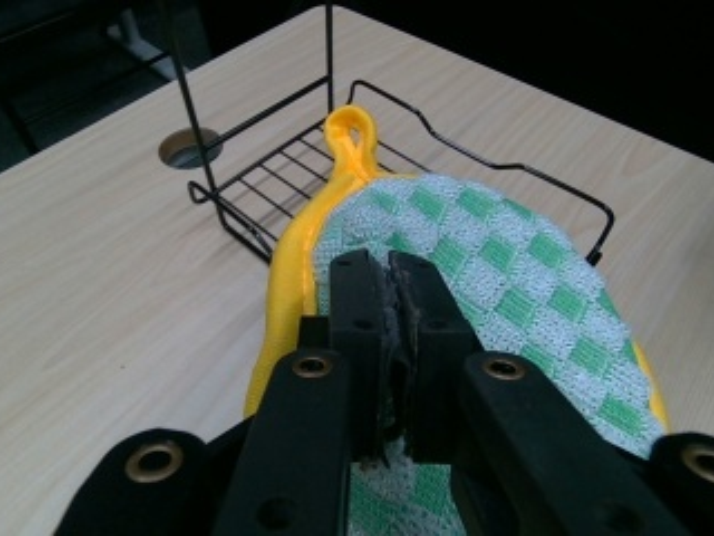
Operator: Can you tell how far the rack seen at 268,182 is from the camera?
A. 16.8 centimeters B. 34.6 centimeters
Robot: B
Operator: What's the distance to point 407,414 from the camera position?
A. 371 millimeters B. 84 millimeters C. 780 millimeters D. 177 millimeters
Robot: B
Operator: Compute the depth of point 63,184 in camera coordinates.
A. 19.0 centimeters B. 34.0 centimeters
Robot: B
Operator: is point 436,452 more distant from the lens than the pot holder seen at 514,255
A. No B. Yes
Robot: A
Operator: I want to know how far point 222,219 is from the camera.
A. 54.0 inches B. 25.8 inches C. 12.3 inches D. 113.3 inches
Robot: C
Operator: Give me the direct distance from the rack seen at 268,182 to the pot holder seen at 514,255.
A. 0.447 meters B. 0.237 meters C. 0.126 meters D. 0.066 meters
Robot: B
